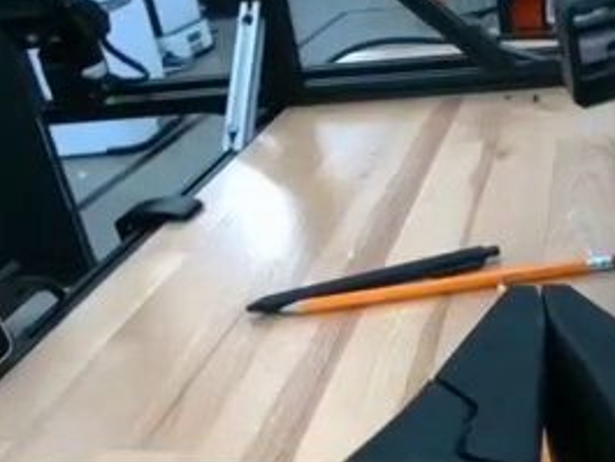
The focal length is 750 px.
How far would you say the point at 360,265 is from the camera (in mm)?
449

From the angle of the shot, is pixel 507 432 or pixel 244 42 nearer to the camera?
pixel 507 432

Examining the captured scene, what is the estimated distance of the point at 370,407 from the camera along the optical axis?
0.337 meters

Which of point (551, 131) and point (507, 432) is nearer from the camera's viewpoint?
point (507, 432)

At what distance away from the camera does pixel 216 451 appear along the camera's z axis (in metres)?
0.337

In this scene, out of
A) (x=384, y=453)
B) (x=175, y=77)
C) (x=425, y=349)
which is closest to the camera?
(x=384, y=453)

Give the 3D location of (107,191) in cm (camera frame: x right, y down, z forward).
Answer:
(-70.3, -14.9, 294.0)

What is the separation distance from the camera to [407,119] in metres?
0.653

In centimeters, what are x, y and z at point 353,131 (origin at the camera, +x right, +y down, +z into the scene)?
(4.2, -8.7, 65.6)

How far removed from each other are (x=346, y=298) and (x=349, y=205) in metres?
0.120

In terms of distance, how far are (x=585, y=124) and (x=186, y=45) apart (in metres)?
3.538

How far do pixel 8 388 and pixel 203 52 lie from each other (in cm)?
371.3

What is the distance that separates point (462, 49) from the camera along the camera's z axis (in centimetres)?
68.6

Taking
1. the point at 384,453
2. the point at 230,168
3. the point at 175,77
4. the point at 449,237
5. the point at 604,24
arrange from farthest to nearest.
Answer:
the point at 175,77 > the point at 230,168 > the point at 449,237 > the point at 604,24 > the point at 384,453

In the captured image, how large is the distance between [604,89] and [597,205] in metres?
0.128

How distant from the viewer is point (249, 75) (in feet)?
2.280

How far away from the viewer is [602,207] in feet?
1.449

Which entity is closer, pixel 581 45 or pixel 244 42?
pixel 581 45

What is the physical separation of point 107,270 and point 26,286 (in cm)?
5.9

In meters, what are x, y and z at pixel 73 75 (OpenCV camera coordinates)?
(-0.234, -0.161, 0.829)

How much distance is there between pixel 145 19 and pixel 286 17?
309.2 cm

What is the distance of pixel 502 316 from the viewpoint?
9.0 cm

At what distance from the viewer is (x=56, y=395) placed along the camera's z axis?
0.403 metres
